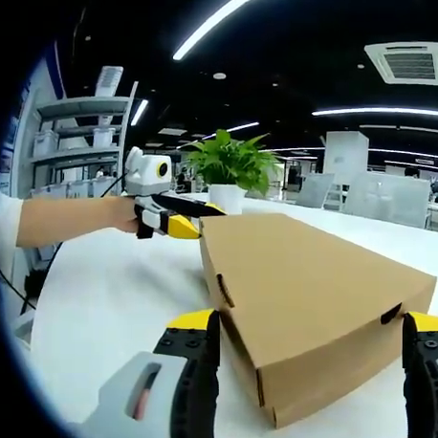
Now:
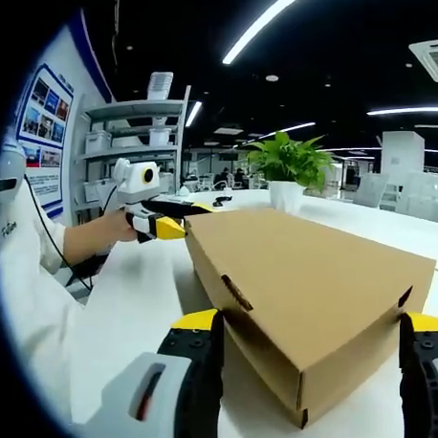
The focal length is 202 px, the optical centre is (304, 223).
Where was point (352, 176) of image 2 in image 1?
[294, 176]
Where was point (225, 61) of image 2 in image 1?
[175, 57]
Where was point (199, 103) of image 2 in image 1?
[145, 101]
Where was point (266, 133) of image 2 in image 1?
[209, 133]
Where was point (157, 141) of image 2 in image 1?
[101, 142]
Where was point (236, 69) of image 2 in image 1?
[185, 65]
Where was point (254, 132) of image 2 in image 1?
[198, 132]
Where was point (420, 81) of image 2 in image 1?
[370, 82]
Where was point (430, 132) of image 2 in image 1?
[376, 132]
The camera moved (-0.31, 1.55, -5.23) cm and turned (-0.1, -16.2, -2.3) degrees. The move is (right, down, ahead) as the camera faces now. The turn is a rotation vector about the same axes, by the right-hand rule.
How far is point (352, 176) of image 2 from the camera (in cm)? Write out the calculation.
Same point in image 1: (294, 176)
Lens distortion: small
With the camera's turn undone = (294, 176) rotated by (0.1, 16.2, 2.3) degrees = (354, 175)
Shift in x = 354 − 352 = 2 px, too small to triangulate
Depth ≈ 534.8 cm
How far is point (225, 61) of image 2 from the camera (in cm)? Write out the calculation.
Same point in image 1: (175, 57)
Lens distortion: too large to triangulate
Depth ≈ 197.9 cm
